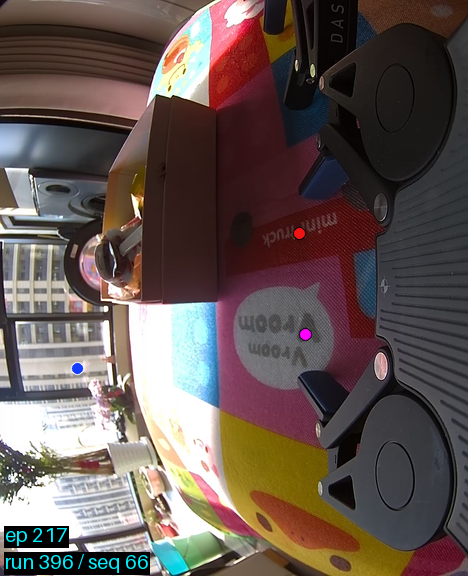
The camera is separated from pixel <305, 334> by 6.5 in.
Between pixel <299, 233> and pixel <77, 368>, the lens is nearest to pixel <299, 233>.
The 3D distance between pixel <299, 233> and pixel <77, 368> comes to 100.5 in.
